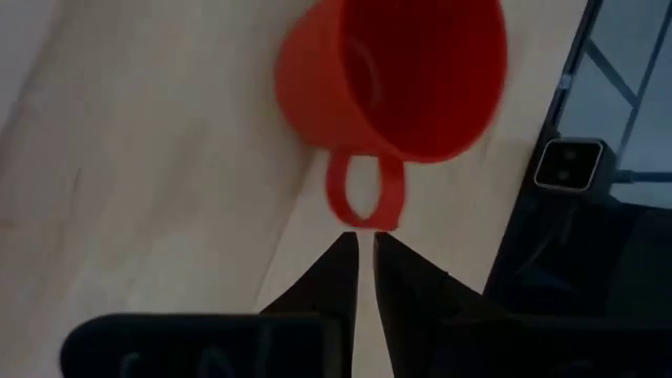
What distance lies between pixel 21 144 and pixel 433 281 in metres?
0.184

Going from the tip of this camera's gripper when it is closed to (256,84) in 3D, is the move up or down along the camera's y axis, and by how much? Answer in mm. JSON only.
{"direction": "up", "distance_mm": 80}

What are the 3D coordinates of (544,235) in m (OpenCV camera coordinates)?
(0.179, 0.037, 0.293)

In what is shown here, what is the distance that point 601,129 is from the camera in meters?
0.345

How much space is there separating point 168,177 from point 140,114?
3.4 centimetres

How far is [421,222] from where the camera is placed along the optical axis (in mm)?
258

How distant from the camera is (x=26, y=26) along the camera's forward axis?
146 mm

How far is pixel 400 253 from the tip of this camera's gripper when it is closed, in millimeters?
23

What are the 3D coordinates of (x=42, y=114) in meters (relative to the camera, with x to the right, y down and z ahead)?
(-0.134, -0.035, 0.152)

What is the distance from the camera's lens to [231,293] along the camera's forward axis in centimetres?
20.1

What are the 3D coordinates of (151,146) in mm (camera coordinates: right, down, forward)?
(-96, -24, 173)

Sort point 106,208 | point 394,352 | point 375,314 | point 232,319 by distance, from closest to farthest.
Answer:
point 232,319, point 394,352, point 106,208, point 375,314

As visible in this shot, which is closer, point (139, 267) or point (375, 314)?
point (139, 267)

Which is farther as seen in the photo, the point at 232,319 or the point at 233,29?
the point at 233,29

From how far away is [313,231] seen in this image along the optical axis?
22.0 centimetres

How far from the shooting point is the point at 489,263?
11.79 inches

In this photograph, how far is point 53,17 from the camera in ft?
0.491

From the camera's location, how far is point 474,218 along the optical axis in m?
0.284

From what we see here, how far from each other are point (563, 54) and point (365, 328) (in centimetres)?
29.8

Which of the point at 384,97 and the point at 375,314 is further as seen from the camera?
the point at 375,314

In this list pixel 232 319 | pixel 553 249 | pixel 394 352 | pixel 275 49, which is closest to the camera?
pixel 232 319

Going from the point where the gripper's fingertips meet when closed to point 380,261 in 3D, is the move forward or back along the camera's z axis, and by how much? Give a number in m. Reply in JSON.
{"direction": "back", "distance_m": 0.019}

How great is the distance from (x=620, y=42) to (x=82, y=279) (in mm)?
490

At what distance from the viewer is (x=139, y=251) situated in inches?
6.95

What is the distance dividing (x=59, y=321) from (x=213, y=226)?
0.084 meters

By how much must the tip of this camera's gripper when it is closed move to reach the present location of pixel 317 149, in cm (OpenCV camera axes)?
(-2.3, -4.6, 10.3)

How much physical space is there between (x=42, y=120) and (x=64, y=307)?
0.295ft
